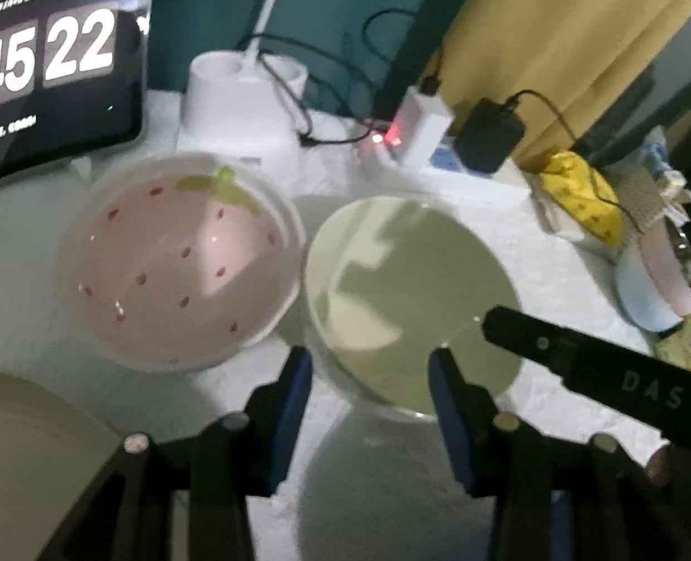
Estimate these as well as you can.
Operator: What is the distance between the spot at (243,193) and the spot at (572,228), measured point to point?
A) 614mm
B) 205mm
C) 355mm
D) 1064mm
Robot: C)
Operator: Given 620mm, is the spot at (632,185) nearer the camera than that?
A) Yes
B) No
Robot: A)
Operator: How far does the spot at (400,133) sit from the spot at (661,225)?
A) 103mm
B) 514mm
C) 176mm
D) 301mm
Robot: D)
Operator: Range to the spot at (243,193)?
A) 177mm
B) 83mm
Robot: A)
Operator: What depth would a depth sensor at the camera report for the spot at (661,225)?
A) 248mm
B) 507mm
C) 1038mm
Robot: A)
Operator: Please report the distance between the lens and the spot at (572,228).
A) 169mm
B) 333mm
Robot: B)
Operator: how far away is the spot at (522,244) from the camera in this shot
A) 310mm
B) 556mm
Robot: A)
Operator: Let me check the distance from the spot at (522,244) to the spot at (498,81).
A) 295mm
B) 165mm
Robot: B)
